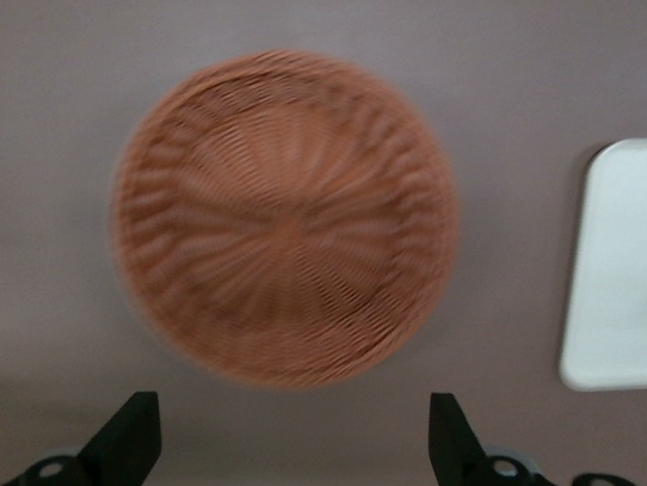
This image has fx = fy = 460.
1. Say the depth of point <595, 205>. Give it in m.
Roughly 0.452m.
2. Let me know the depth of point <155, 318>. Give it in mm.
I'd say 410mm.
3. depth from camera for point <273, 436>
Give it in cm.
Looks like 50.3cm.
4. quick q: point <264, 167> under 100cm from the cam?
Yes
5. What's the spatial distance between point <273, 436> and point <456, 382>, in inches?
Just about 8.2in.
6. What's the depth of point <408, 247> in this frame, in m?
0.429m.
